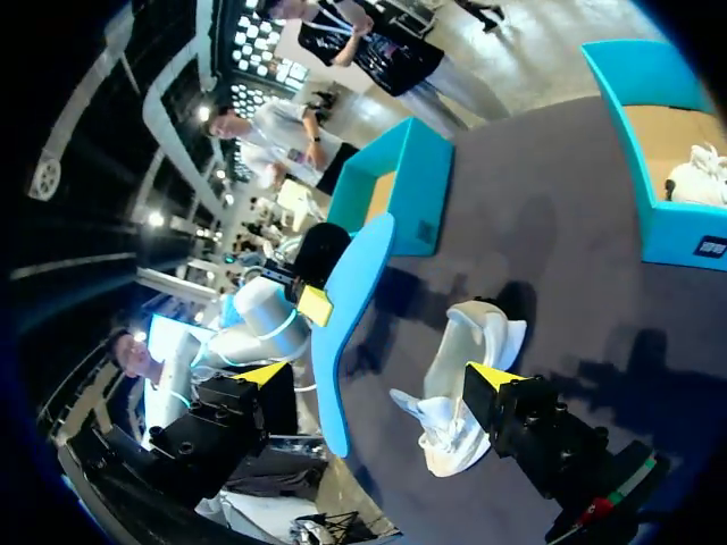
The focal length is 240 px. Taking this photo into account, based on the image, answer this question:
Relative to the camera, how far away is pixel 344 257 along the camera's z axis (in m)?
0.230

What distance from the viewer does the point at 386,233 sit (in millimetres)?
189

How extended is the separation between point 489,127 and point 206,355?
0.947m

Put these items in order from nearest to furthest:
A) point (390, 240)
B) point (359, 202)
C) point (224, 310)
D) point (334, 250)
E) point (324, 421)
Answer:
1. point (390, 240)
2. point (324, 421)
3. point (334, 250)
4. point (359, 202)
5. point (224, 310)

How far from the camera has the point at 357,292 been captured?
0.181m

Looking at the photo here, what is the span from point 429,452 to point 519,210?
1.377ft

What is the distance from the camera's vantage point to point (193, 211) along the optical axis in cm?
506.3

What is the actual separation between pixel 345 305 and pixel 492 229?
32.7 centimetres

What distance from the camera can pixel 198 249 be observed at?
5.303 meters

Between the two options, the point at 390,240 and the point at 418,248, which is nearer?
the point at 390,240

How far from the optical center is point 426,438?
29.2 centimetres

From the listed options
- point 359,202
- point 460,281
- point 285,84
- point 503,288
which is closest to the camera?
point 503,288

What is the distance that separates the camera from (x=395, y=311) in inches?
22.16

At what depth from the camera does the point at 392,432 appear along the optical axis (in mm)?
455

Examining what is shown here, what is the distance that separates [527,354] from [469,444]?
0.496 ft

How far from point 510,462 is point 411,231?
451 millimetres

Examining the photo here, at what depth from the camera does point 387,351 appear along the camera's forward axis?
1.794 ft

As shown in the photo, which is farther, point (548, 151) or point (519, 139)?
point (519, 139)

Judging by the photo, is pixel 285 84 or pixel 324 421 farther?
pixel 285 84

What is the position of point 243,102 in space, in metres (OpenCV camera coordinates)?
(-3.870, -5.021, 4.572)

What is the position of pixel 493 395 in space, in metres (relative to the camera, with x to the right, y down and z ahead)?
(0.046, 0.047, 0.080)

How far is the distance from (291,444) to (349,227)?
2.535 meters

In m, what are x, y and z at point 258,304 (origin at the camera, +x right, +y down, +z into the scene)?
(-0.225, 0.048, 0.401)
